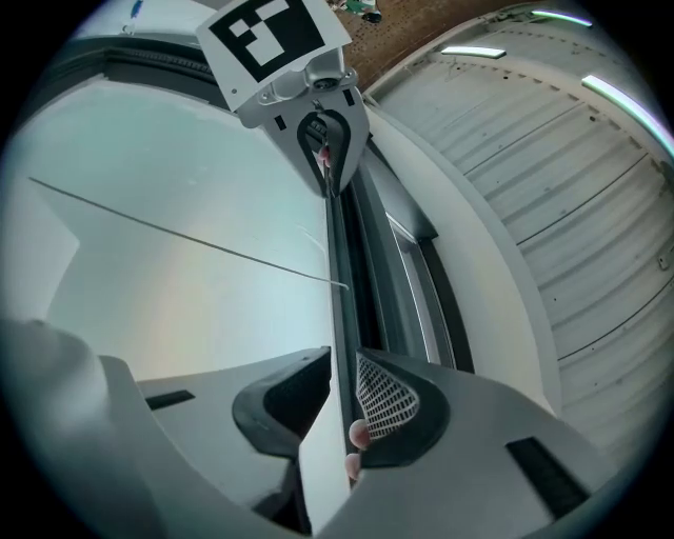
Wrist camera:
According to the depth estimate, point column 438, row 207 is 33.5 inches from the camera.
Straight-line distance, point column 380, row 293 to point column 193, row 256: 7.4 inches.
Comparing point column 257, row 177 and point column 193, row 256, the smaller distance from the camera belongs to point column 193, row 256.
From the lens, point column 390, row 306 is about 5.5 inches away.
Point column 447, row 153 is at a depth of 45.0 inches.
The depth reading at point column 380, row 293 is 5.7 inches.
